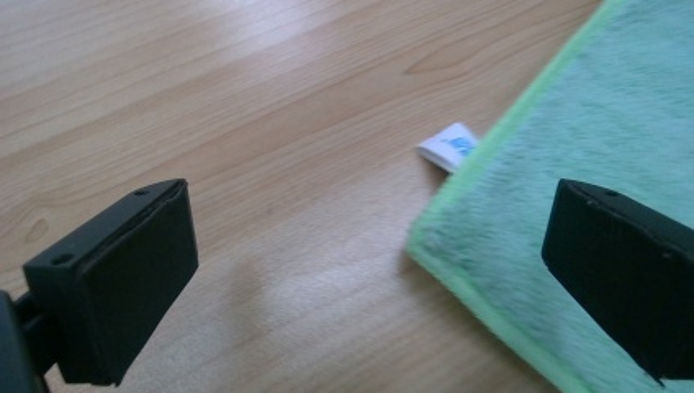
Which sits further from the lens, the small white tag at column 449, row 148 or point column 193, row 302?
small white tag at column 449, row 148

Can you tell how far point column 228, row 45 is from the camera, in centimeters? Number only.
16.5

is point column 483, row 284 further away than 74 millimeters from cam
yes

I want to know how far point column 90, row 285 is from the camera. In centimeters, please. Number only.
5.4

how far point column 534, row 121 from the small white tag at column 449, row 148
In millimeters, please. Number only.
39

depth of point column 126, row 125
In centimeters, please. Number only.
14.6

